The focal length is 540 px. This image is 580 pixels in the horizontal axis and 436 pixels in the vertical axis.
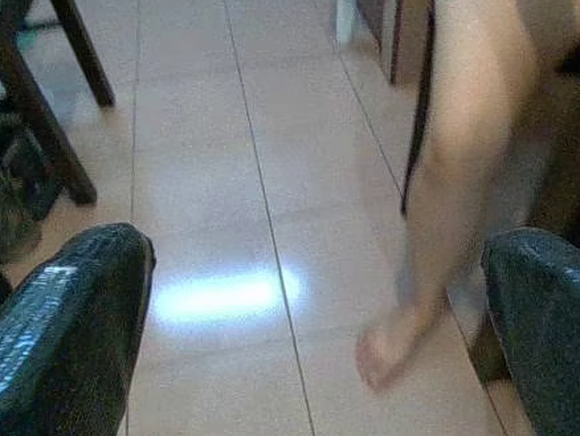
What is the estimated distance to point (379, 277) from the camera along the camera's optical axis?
977 mm

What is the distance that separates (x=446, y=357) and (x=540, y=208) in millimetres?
378

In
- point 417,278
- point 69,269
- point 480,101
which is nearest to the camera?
point 69,269

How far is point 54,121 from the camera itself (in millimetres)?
1016

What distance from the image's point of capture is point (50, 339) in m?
0.064

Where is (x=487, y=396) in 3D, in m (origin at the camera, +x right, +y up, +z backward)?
(0.312, -0.282, -0.826)

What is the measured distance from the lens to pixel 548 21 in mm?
643

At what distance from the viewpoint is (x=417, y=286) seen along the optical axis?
0.830 m

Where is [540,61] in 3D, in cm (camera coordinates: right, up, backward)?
(30.3, 18.8, -64.1)

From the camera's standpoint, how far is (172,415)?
0.854 meters

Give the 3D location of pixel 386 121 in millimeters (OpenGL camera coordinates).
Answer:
(223, 224, -1245)

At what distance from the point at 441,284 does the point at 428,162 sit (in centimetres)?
23.3

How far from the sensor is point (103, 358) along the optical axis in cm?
7.6

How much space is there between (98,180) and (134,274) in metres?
1.175

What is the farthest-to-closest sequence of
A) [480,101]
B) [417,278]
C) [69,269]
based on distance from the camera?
[417,278]
[480,101]
[69,269]

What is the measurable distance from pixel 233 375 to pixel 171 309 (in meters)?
0.177

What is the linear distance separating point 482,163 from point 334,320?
1.371 feet

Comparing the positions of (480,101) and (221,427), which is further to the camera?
(221,427)

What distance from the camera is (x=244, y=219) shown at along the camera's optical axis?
109.0cm

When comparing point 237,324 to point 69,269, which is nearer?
point 69,269

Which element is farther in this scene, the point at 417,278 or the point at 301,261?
the point at 301,261

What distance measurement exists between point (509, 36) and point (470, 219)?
0.228 metres

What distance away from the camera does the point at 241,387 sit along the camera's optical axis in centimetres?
87.1
